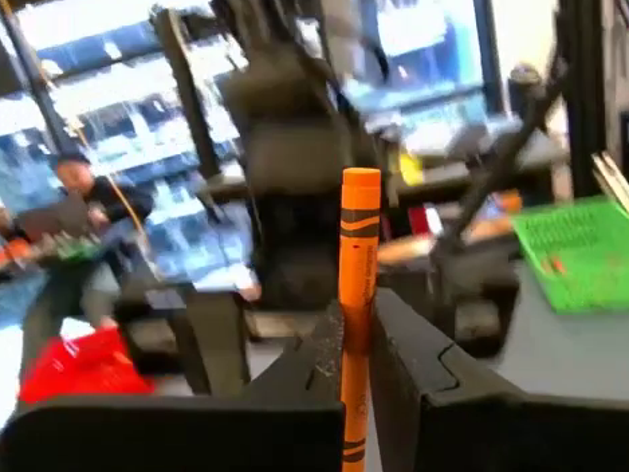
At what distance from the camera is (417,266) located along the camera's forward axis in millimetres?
570

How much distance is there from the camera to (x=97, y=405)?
1.36 inches

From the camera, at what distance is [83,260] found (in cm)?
178.0

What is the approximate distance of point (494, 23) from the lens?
2.77 meters

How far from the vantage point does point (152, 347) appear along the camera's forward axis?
0.660ft

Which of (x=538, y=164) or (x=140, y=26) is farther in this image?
(x=140, y=26)

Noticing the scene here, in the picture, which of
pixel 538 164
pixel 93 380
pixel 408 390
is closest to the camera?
pixel 408 390

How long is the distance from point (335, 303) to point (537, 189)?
2.652 ft

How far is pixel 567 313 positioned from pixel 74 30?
3.18m

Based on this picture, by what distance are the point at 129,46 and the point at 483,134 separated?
2593 mm

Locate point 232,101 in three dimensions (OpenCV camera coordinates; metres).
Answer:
(-0.044, -0.072, 0.229)

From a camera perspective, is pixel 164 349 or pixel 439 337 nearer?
pixel 439 337

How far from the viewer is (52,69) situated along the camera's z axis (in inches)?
107.63

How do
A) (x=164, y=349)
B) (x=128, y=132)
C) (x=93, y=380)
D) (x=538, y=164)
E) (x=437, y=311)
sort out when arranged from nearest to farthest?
(x=437, y=311) → (x=164, y=349) → (x=93, y=380) → (x=538, y=164) → (x=128, y=132)

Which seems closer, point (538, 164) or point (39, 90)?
point (538, 164)

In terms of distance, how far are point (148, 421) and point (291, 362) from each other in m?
0.04

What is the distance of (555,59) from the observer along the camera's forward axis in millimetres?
525

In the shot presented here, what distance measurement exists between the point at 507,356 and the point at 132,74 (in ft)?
10.06

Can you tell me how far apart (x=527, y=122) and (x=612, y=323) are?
0.25 m

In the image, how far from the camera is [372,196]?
0.306ft

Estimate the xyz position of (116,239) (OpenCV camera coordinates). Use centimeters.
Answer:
(-95.4, 1.6, 204.1)

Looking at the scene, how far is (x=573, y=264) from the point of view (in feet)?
1.76

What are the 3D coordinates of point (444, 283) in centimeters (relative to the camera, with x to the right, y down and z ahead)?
(5.4, 2.0, 18.3)
